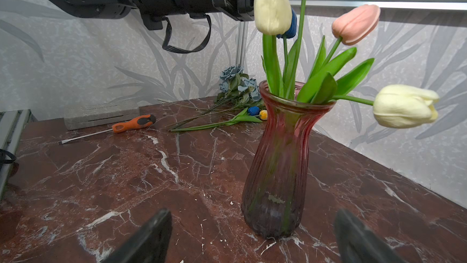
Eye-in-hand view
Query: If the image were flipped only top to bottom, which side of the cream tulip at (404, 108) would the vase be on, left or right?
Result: left
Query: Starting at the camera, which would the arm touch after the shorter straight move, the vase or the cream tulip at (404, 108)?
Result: the cream tulip
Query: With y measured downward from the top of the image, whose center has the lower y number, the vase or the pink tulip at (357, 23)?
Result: the pink tulip
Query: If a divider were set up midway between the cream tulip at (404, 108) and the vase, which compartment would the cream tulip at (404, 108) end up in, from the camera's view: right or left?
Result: right
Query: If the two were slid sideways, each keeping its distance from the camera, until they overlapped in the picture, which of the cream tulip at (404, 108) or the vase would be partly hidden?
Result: the vase
